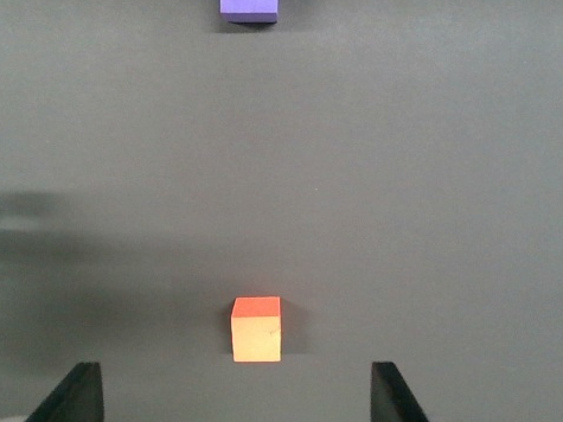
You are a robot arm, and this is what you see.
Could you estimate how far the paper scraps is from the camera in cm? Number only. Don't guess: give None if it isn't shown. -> None
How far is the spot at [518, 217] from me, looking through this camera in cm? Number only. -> 59.7
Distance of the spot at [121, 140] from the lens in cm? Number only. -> 57.7
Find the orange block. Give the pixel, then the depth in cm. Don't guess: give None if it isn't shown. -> [256, 331], 57.4 centimeters
